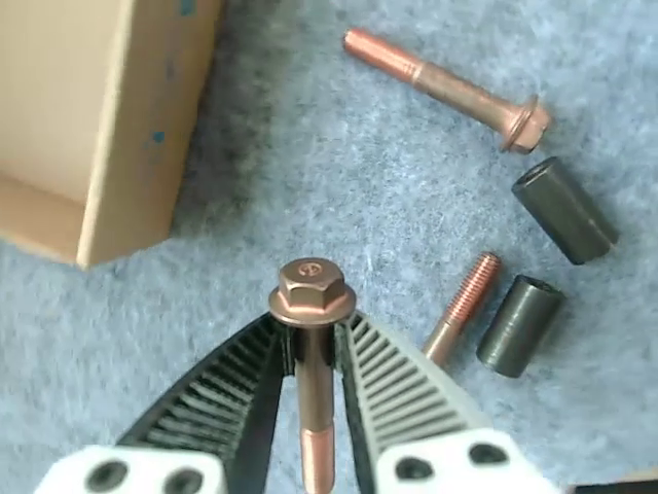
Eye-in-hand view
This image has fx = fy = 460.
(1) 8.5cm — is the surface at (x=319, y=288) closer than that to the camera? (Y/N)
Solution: N.
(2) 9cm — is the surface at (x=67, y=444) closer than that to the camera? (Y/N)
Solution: N.
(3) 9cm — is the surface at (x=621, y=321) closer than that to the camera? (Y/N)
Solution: N.
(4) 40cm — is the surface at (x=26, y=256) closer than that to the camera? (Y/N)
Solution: Y.
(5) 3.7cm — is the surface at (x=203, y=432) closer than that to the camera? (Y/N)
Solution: N.
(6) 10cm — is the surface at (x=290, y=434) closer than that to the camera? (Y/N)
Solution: N.
